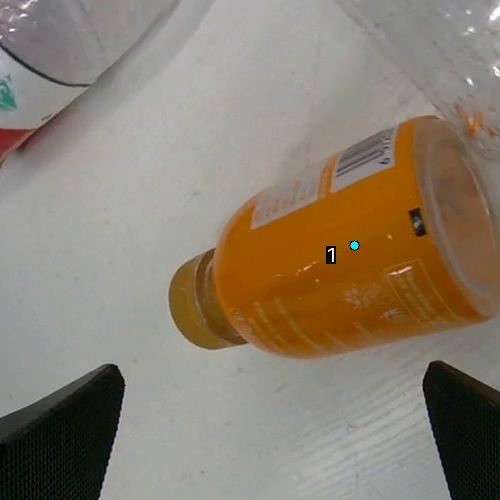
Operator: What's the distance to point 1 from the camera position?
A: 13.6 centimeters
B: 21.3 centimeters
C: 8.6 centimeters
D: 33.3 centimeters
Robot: A
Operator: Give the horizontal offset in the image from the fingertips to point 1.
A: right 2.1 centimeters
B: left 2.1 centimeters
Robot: A
